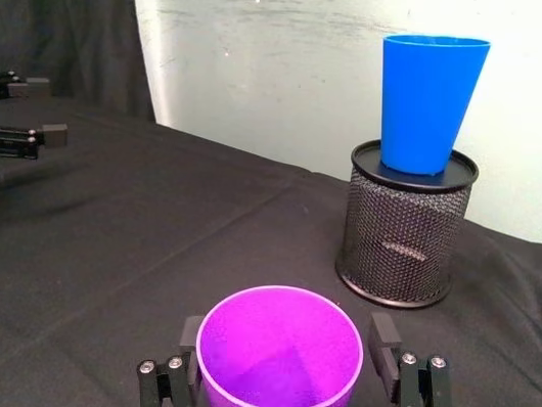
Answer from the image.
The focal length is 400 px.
* **the purple cup at column 279, row 353 distance from viewpoint:** 17.1cm
* **estimated depth of the blue cup at column 433, row 102:** 24.0cm
* **straight-line distance the purple cup at column 279, row 353 to the blue cup at column 433, row 102:** 16.9cm
* **the point at column 247, row 219 to the point at column 170, row 41 straight line:** 75.5cm
* **true distance the point at column 514, row 111 to the point at column 164, row 227:** 54.5cm
* **straight-line distance the point at column 205, row 65 to the point at column 232, row 186:** 58.2cm
* **depth of the point at column 164, row 227:** 37.6cm
* **distance camera to the point at column 170, row 41:** 98.0cm
